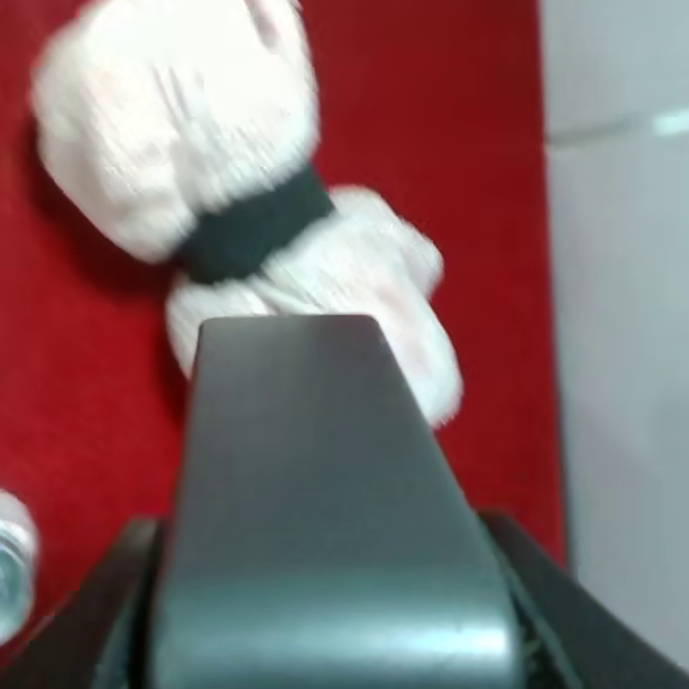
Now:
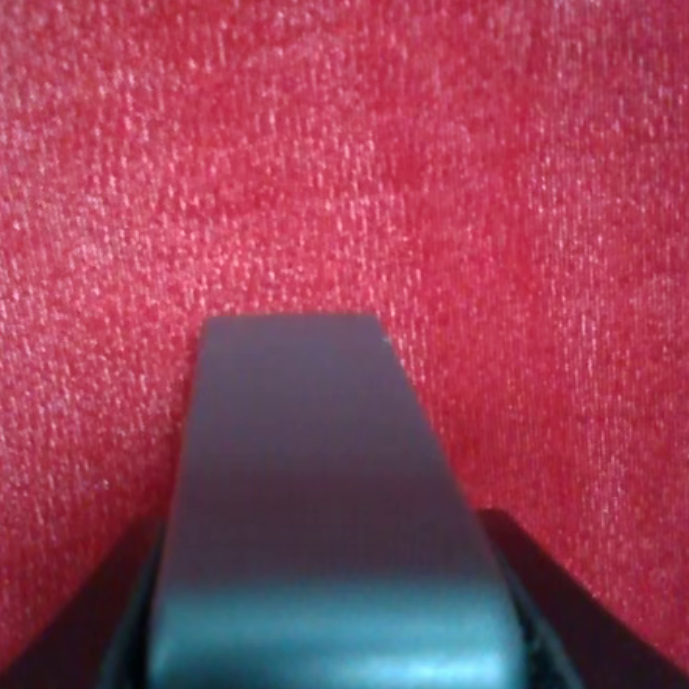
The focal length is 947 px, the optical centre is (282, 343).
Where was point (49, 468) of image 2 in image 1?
out of view
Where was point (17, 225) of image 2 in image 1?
out of view
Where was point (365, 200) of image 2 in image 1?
out of view
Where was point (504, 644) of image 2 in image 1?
moved
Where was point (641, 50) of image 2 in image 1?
out of view
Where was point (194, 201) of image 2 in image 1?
out of view
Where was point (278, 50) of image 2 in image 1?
out of view
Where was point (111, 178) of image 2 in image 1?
out of view
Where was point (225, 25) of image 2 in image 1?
out of view
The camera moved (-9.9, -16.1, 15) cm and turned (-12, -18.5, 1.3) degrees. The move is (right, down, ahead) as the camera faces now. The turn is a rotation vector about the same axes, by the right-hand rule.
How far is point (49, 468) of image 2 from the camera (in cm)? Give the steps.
In image 1: out of view, so can't triangulate
Depth by eye: about 18.7 cm
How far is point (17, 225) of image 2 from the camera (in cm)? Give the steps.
In image 1: out of view, so can't triangulate
Depth by eye: about 17.4 cm
